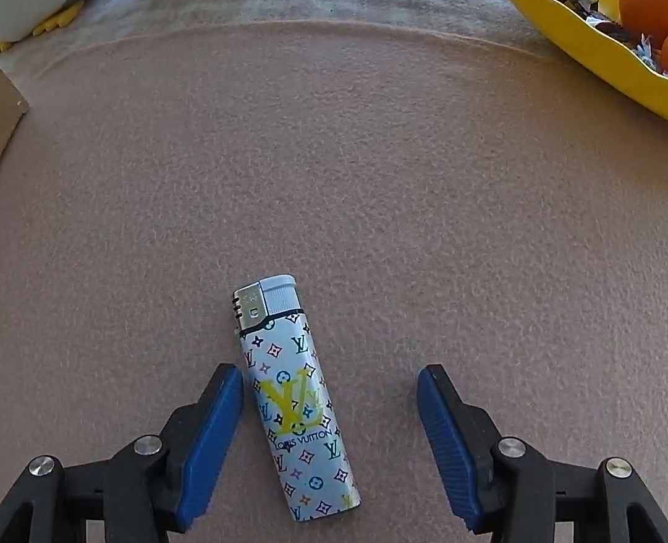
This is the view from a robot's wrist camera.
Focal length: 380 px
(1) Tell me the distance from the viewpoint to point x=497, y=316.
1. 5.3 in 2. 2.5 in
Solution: 1
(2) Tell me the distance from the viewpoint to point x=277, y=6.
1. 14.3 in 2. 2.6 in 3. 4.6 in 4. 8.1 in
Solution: 4
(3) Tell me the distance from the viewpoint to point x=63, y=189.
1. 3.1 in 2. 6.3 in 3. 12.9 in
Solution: 2
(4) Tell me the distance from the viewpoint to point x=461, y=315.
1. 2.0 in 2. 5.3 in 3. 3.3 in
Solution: 2
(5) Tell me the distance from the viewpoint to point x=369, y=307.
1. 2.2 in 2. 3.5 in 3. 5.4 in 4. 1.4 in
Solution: 3
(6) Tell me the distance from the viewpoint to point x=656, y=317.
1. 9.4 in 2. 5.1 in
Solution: 2
